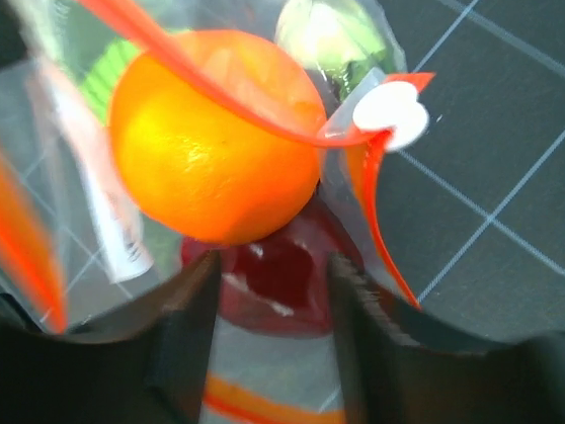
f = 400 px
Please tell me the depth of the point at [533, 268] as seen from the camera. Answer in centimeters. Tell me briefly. The range from the camera to the point at [533, 268] is 25.3 centimeters.
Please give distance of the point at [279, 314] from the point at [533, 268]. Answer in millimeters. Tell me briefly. Taking depth into account, the point at [279, 314] and the point at [533, 268] are 187 millimeters apart.
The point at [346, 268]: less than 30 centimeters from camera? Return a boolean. true
